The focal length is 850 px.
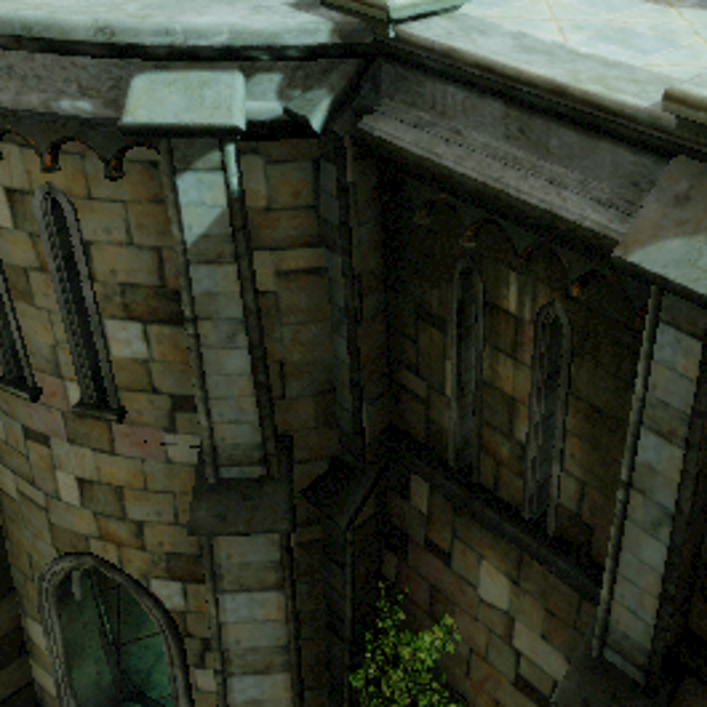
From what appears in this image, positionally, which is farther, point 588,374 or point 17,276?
point 17,276

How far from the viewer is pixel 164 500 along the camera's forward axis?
33.7ft

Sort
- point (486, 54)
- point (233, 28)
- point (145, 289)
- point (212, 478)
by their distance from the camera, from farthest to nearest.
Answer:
point (212, 478) > point (145, 289) > point (233, 28) > point (486, 54)

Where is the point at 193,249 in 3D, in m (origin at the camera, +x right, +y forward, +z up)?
(-1.33, 7.86, 0.95)

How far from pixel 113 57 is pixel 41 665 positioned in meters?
9.36

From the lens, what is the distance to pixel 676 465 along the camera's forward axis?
5882mm

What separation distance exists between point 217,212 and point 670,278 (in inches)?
166

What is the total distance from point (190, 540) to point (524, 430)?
4408 mm

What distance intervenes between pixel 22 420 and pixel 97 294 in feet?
7.88

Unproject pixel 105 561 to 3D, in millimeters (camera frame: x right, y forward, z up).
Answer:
(-2657, 11055, -2251)

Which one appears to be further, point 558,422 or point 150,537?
point 150,537

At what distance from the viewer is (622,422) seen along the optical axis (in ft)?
22.1

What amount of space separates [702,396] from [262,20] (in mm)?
4349

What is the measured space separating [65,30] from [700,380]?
5.29 m

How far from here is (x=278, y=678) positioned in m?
10.7

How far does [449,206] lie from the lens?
23.3 feet

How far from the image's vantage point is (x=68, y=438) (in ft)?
33.6

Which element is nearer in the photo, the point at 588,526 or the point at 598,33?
the point at 598,33

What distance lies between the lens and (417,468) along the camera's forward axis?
9.13 meters

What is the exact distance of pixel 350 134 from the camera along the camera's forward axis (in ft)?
24.1

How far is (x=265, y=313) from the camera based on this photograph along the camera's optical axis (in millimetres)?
8615

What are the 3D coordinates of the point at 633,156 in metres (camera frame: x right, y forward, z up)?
(1.86, 5.36, 1.31)

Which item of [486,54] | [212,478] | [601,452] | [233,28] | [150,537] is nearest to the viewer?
[486,54]
